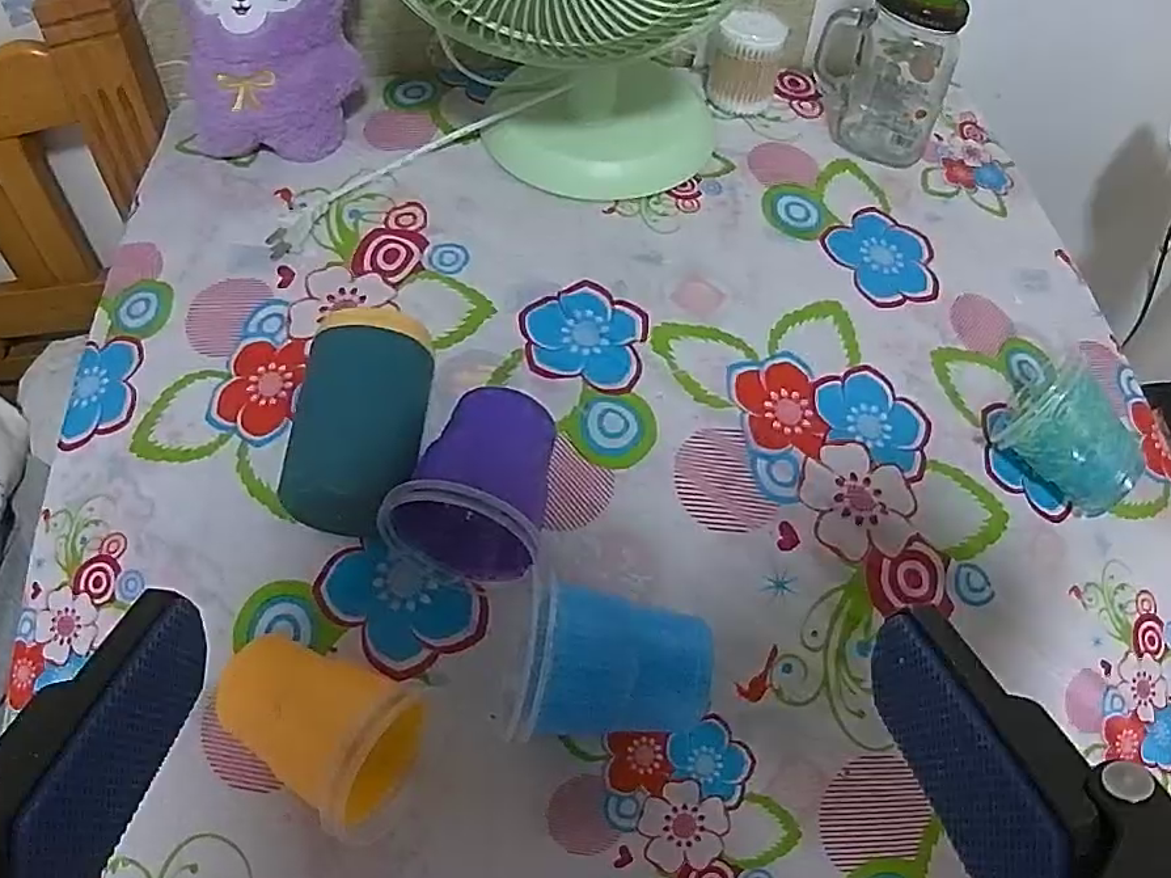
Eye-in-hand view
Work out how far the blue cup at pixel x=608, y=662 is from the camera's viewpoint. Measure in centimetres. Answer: 30.4 cm.
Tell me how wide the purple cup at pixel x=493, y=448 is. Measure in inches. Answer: 2.4 in.
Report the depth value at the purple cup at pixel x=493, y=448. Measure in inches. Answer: 14.5 in.
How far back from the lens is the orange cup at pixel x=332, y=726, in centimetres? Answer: 28.3 cm.
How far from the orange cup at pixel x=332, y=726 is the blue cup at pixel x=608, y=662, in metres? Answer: 0.112 m.
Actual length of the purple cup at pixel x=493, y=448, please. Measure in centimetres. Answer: 9.3 cm.
